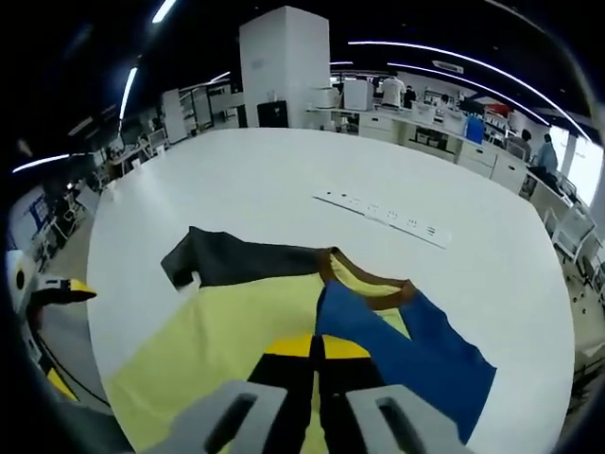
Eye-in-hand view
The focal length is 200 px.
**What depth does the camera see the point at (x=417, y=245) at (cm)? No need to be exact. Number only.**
31

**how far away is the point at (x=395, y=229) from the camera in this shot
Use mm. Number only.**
340

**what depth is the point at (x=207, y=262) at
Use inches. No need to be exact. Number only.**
11

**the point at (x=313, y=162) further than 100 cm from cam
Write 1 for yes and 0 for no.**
0

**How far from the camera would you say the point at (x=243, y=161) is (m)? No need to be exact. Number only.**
0.64

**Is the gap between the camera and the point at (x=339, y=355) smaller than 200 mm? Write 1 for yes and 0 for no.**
1

